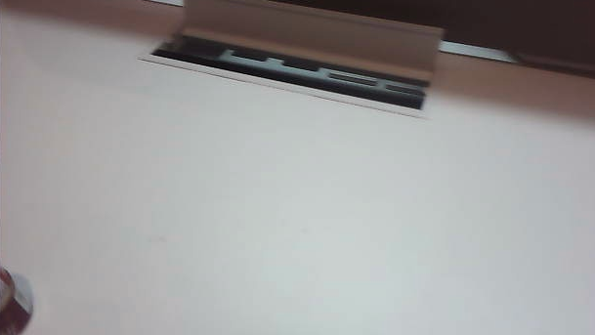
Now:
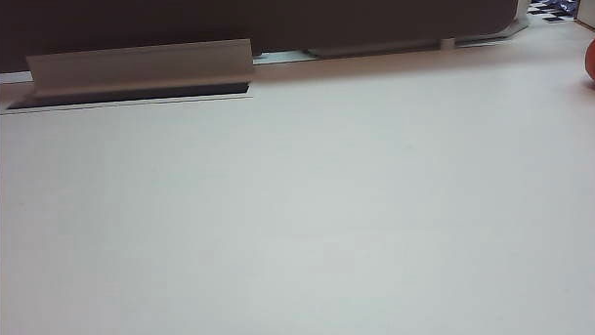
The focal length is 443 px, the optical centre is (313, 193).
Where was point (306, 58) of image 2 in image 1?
[505, 59]
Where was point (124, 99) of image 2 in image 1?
[279, 75]
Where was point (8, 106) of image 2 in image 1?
[153, 50]
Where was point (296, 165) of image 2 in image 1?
[480, 290]
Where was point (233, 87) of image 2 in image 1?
[405, 91]
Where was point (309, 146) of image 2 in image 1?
[498, 254]
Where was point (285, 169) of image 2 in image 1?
[466, 294]
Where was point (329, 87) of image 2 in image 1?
[531, 131]
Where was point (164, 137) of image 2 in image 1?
[321, 168]
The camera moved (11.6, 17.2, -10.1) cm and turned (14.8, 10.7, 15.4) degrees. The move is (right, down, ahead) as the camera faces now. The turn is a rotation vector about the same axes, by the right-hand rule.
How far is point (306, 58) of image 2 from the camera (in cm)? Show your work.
Same point in image 1: (505, 59)
Lens distortion: small
Without the rotation = (505, 59) rotated by (-14.8, -10.7, -15.4) degrees = (384, 150)
Shift in y = 150 − 58 = 92 px
Pixels from centre = 150 − 193 = -43 px
Depth = (focal length × move down − pixels from centre × move ahead) / shift = (443 × 17.2 − (-43) × (-10.1)) / 92 = (7619.6 − 434.3) / 92 = 7185.3 / 92 = 78.1 cm
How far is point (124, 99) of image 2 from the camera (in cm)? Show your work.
Same point in image 1: (279, 75)
Lens distortion: small
Without the rotation = (279, 75) rotated by (-14.8, -10.7, -15.4) degrees = (181, 213)
Shift in y = 213 − 99 = 114 px
Pixels from centre = 213 − 193 = 20 px
Depth = (focal length × move down − pixels from centre × move ahead) / shift = (443 × 17.2 − 20 × (-10.1)) / 114 = (7619.6 − (-202)) / 114 = 7821.6 / 114 = 68.6 cm
